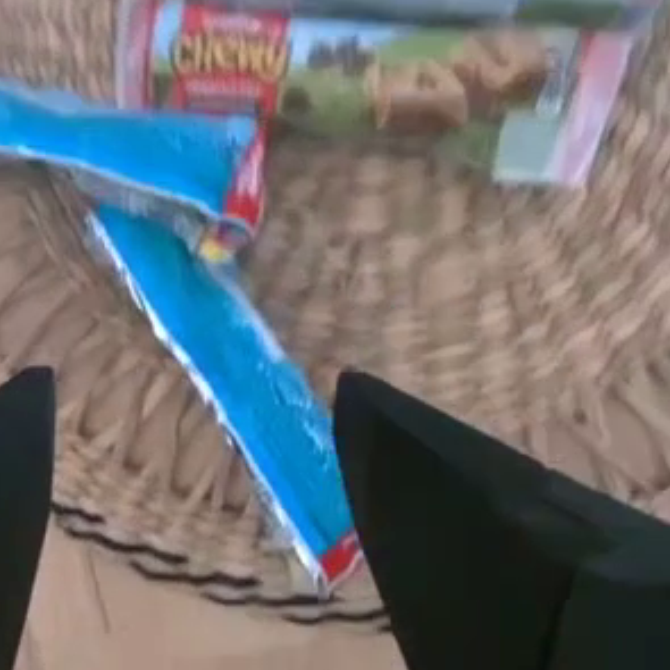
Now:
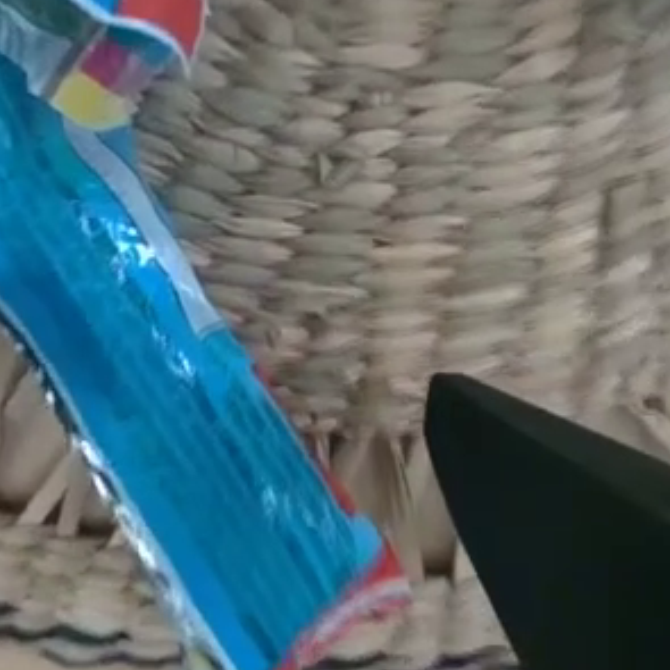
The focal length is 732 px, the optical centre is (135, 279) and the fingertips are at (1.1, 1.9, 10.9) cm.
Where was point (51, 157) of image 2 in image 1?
[201, 281]
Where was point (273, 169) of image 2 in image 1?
[316, 287]
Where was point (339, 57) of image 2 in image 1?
[342, 228]
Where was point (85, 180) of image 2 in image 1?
[216, 291]
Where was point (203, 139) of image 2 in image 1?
[278, 274]
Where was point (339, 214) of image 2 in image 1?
[355, 309]
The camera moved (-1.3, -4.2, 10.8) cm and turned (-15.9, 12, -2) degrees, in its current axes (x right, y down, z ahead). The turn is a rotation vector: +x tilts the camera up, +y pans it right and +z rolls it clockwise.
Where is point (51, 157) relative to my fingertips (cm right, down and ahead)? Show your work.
Same point in image 1: (201, 281)
Lens distortion: small
With the camera's turn undone = (201, 281) rotated by (15.9, -12, 2) degrees = (49, 71)
Shift in y = 71 − 157 = -86 px
Pixels from centre = 71 − 279 = -208 px
Depth = (focal length × move down − pixels from centre × move ahead) / shift = (732 × (-4.2) − (-208) × 10.8) / (-86) = (-3074.4 − (-2246.4)) / (-86) = -828 / (-86) = 9.6 cm
Right of the camera = (x − centre x) × depth / focal length = (51 − 135) × 9.6 / 732 = -1.1 cm
Down from the camera = (y − centre y) × depth / focal length = (157 − 279) × 9.6 / 732 = -1.6 cm
Offset = (right, down, depth) − fingertips = (-1.1, -1.6, 9.6) − (1.1, 1.9, 10.9) = (-2.2, -3.5, -1.3) cm
If I closed now, would that point be between the fingertips? no
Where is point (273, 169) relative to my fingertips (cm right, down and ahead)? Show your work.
Same point in image 1: (316, 287)
Lens distortion: small
With the camera's turn undone = (316, 287) rotated by (15.9, -12, 2) degrees = (165, 85)
Shift in x = 165 − 273 = -108 px
Pixels from centre = 165 − 135 = 30 px
Depth = (focal length × move right − pixels from centre × move ahead) / shift = (732 × (-1.3) − 30 × 10.8) / (-108) = (-951.6 − 324) / (-108) = -1275.6 / (-108) = 11.8 cm
Right of the camera = (x − centre x) × depth / focal length = (273 − 135) × 11.8 / 732 = 2.2 cm
Down from the camera = (y − centre y) × depth / focal length = (169 − 279) × 11.8 / 732 = -1.8 cm
Offset = (right, down, depth) − fingertips = (2.2, -1.8, 11.8) − (1.1, 1.9, 10.9) = (1.1, -3.7, 0.9) cm
If I closed now, would that point be between the fingertips? no
